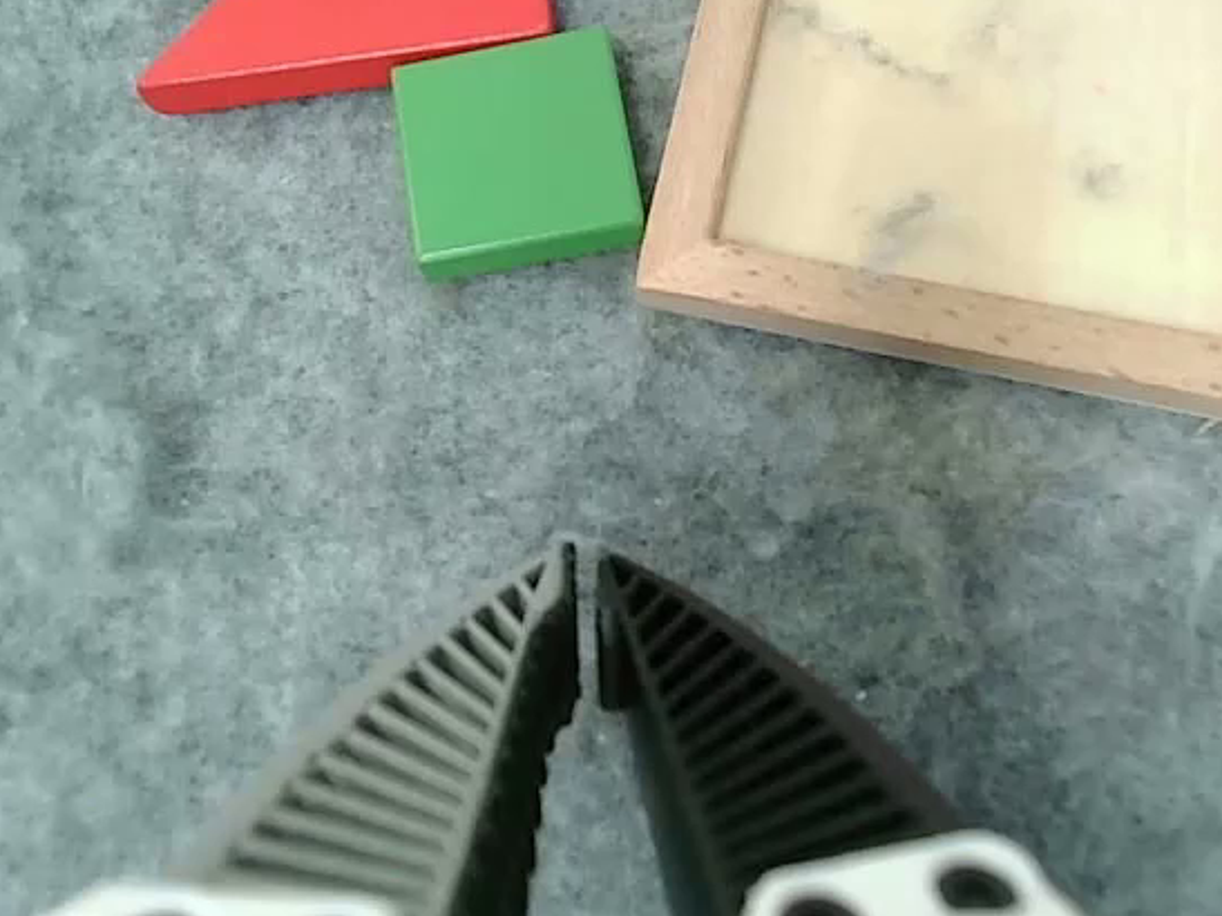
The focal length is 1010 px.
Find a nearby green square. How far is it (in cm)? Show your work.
Location: (521, 148)
Edges: (406, 174), (630, 134)
Size in the image = sqrt((630 - 406)^2 + (174 - 134)^2) = 228 px
Actual size ≈ 3.7 cm
Depth = focal length * actual size / size in the image = 1010 * 3.7 / 228 = 16.4 cm
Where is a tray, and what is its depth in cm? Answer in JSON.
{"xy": [981, 336], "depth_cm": 15.6}
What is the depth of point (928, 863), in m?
0.077
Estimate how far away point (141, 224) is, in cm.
17.4
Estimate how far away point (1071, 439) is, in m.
0.160
